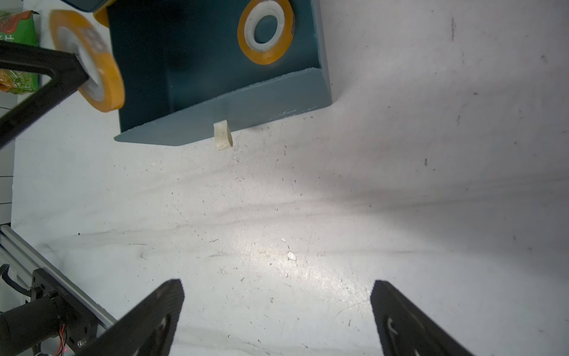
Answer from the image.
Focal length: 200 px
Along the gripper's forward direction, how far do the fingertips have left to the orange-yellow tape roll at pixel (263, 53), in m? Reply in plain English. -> The approach depth from the fingertips to the orange-yellow tape roll at pixel (263, 53) is about 0.146 m.
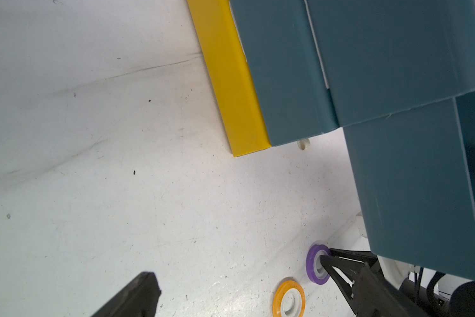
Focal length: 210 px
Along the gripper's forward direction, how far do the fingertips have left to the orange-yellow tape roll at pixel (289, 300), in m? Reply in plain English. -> The approach depth from the fingertips to the orange-yellow tape roll at pixel (289, 300) is about 0.121 m.
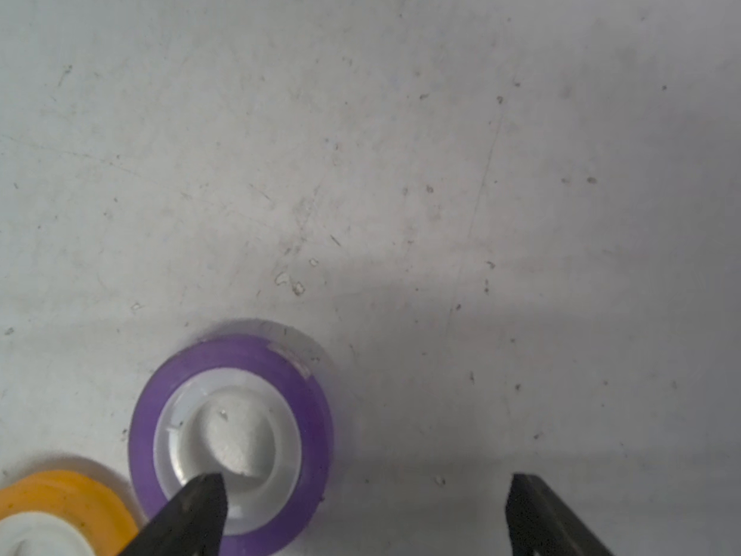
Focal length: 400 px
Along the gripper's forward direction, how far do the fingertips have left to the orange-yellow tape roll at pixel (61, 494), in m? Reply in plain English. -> The approach depth from the fingertips to the orange-yellow tape roll at pixel (61, 494) is about 0.007 m.
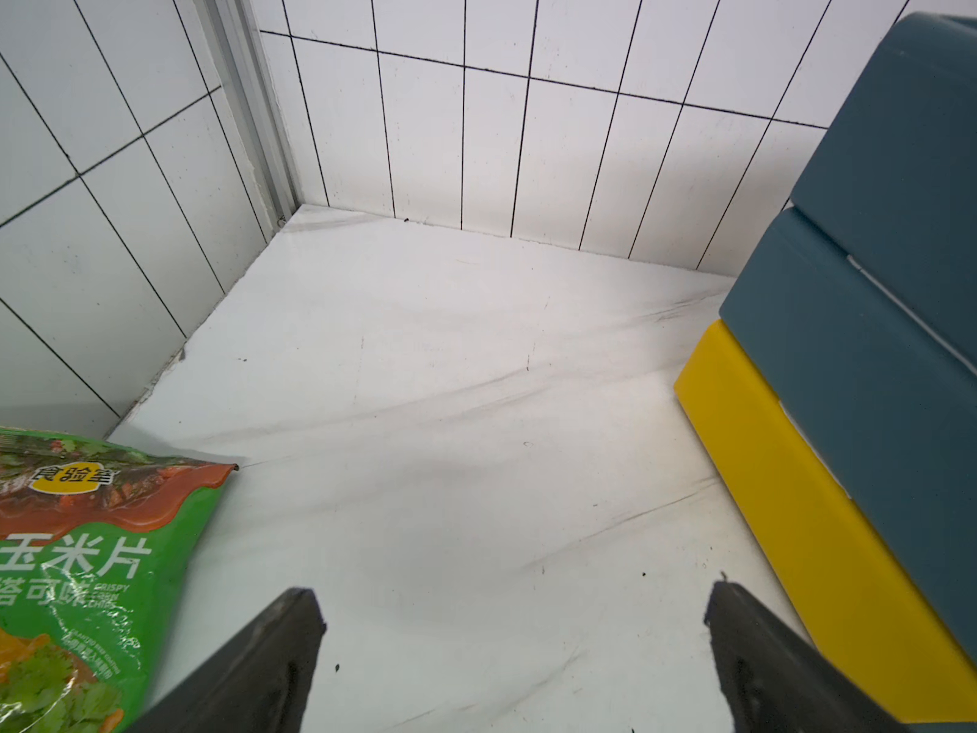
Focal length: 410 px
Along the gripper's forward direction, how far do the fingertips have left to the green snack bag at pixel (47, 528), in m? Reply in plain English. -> The approach depth from the fingertips to the green snack bag at pixel (47, 528) is about 0.068 m.
